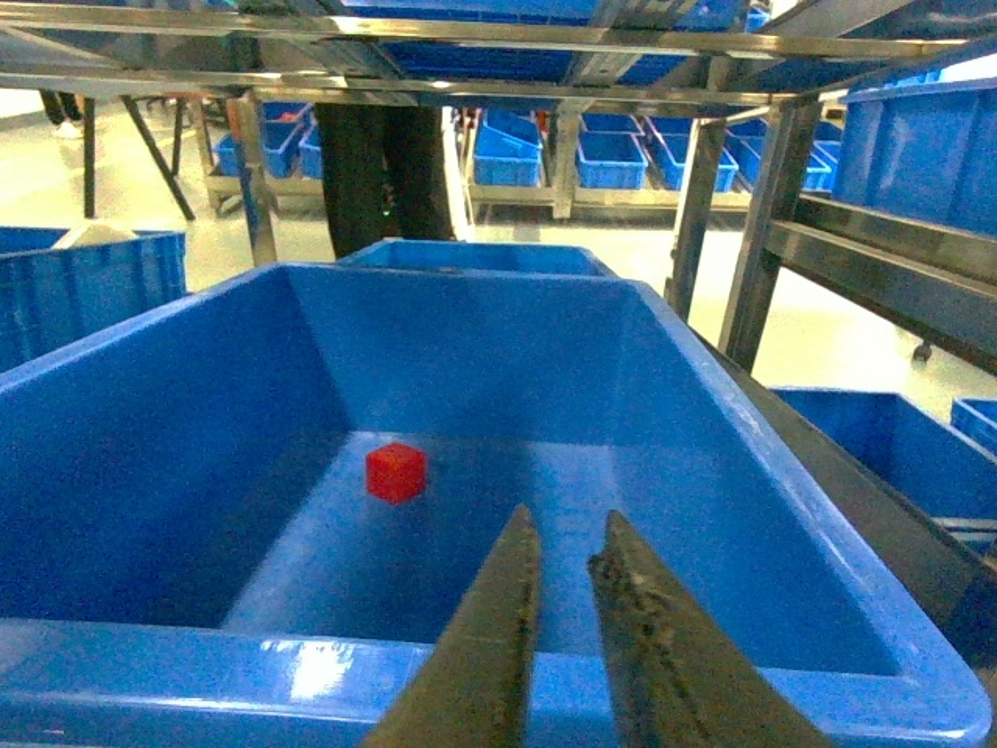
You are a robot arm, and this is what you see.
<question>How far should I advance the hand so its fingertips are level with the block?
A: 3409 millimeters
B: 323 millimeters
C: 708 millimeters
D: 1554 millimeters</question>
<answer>B</answer>
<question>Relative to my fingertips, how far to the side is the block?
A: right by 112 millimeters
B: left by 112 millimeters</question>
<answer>B</answer>
